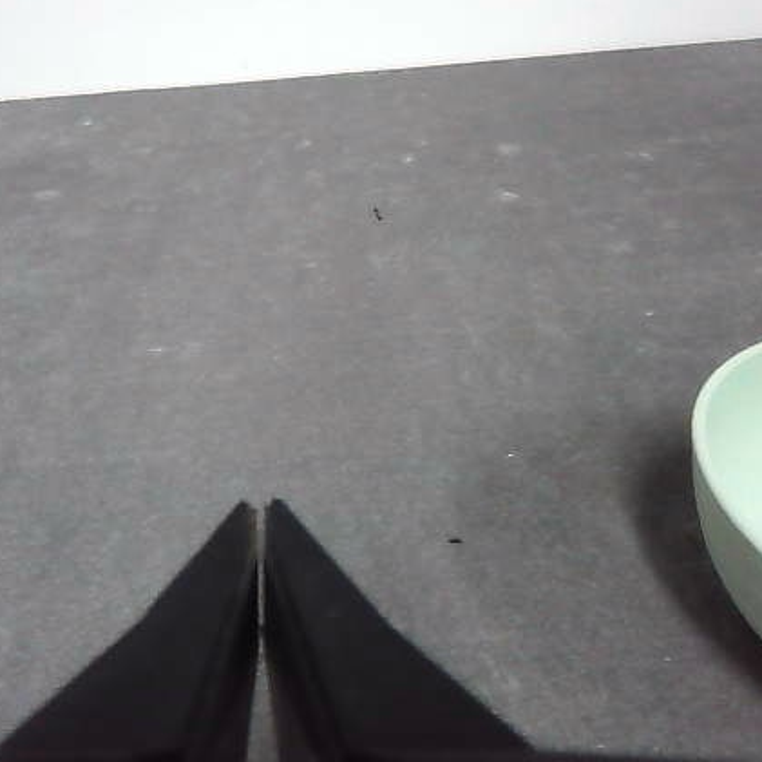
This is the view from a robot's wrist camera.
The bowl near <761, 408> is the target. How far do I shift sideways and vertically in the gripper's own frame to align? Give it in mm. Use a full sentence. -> The alignment correction needed for the bowl near <761, 408> in the gripper frame is 151 millimetres to the right and 40 millimetres down.
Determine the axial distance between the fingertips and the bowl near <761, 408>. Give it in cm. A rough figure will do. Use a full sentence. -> Measured along the approach axis, the fingertips are short of the bowl near <761, 408> by 12 centimetres.
